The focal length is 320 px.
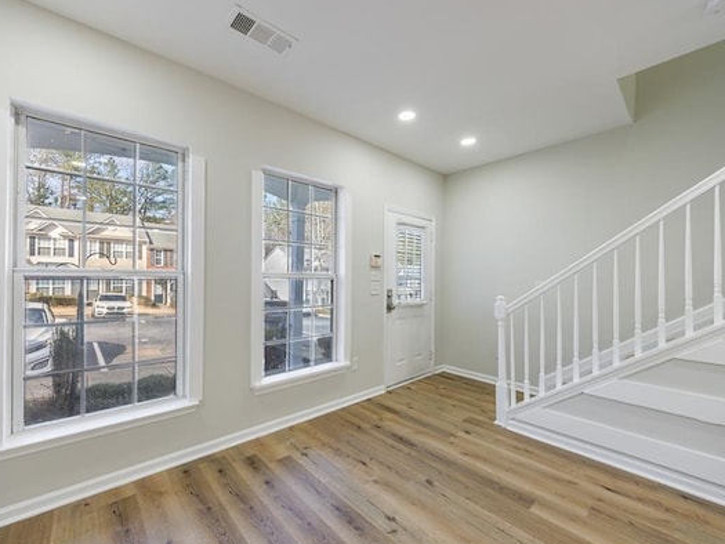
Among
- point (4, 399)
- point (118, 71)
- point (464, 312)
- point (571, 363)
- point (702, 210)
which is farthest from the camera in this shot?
point (464, 312)

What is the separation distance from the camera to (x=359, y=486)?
198cm

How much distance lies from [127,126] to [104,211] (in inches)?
22.1

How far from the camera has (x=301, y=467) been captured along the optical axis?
214 centimetres

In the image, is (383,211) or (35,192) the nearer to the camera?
(35,192)

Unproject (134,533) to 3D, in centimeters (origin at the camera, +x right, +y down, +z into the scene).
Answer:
(-115, 132, 150)

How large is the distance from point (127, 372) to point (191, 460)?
0.76 meters

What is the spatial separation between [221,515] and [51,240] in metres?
1.84

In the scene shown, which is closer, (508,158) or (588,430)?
(588,430)

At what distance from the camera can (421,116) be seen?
3008 mm

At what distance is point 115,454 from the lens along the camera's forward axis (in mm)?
1855

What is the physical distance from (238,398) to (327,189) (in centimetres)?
208

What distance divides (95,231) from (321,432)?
2205 millimetres

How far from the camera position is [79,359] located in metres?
1.85

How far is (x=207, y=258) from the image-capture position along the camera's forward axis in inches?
89.9

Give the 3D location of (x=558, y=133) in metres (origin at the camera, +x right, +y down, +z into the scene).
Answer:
(1.93, -1.37, 3.43)

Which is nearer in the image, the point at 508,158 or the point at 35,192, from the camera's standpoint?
the point at 35,192

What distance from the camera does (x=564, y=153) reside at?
368 centimetres

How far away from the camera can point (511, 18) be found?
1929 millimetres

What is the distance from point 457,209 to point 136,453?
4.27m

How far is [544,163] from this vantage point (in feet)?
12.5

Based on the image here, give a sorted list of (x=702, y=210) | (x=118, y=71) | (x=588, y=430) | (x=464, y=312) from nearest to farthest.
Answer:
(x=118, y=71) → (x=588, y=430) → (x=702, y=210) → (x=464, y=312)

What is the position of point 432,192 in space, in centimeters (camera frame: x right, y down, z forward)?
(91, -105, 445)
